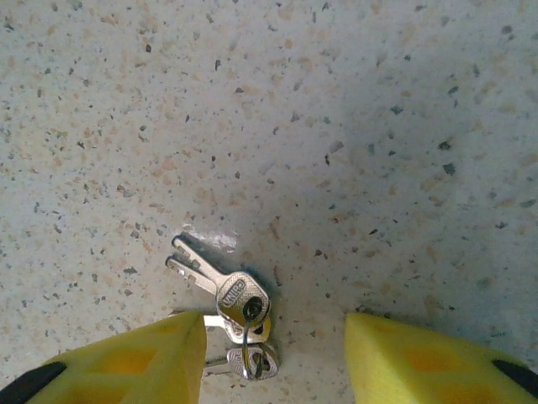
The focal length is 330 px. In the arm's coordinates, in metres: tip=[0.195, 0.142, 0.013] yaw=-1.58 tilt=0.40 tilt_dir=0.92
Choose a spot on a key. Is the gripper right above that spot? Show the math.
Key: pixel (232, 289)
Spot straight below the gripper: (281, 317)
Error right in the image ~ -0.015 m
Error up in the image ~ 0.008 m
Image right, in the arm's axes = (cos(yaw), sin(yaw)) = (cos(-1.58), sin(-1.58)) = (-0.009, -1.000)
Image up, in the arm's axes = (-sin(yaw), cos(yaw)) = (1.000, -0.009)
Move = error right * image right + error up * image up = -0.015 * (-0.009, -1.000) + 0.008 * (1.000, -0.009) = (0.008, 0.015) m
Goal = tip + move = (0.195, 0.142) + (0.008, 0.015) = (0.203, 0.157) m
Distance to move = sqrt(0.008**2 + 0.015**2) = 0.017 m
Lined up (within 0.02 m)? 0.017 < 0.02, so yes
